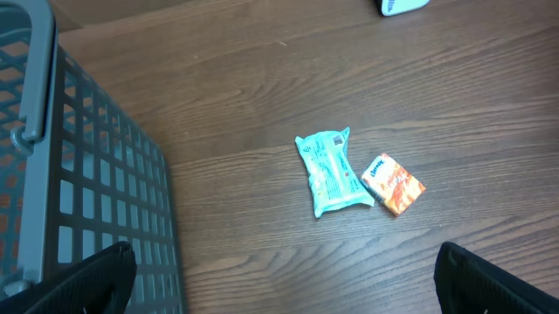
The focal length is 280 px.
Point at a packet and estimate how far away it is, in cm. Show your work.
Location: (338, 190)
Opposite edges: (324, 131), (344, 206)
Apparent span = √((344 - 324)² + (206 - 131)²) = 78 px
True span ≈ 11.8 cm
Distance from the camera = focal length · true span / apparent span = 280 · 11.8 / 78 = 42.4 cm
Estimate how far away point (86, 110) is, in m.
0.267
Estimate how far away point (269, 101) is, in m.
0.491
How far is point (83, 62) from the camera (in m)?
0.597
